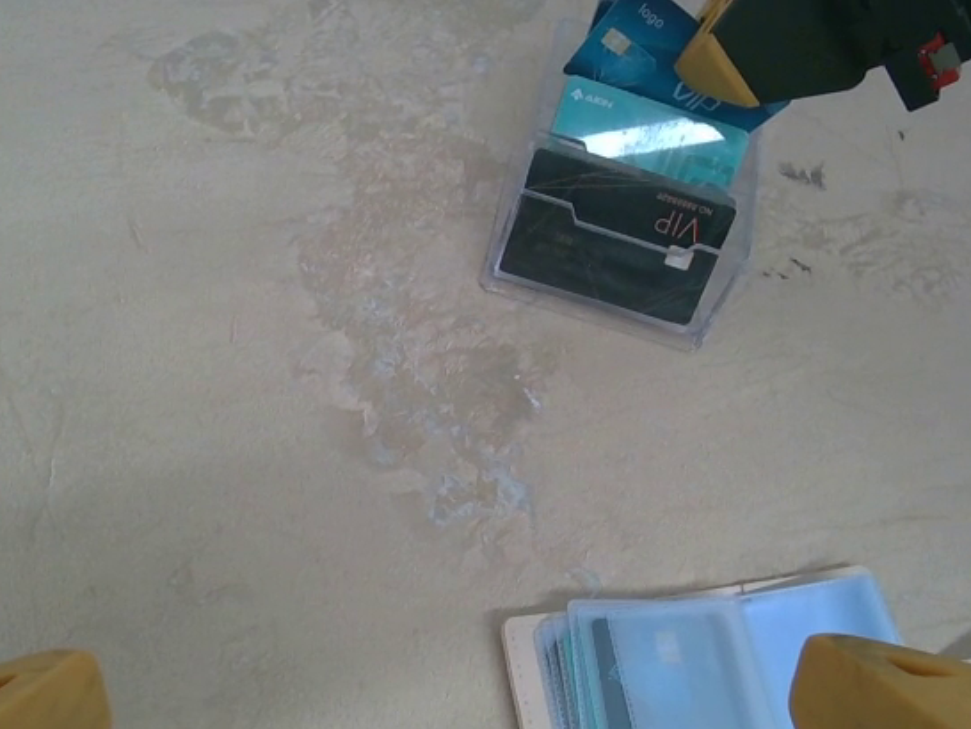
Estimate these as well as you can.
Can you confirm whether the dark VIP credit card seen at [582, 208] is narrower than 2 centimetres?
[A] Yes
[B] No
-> [B]
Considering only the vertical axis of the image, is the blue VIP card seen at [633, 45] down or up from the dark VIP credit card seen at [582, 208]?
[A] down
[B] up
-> [B]
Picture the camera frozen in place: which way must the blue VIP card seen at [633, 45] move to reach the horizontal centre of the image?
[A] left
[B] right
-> [A]
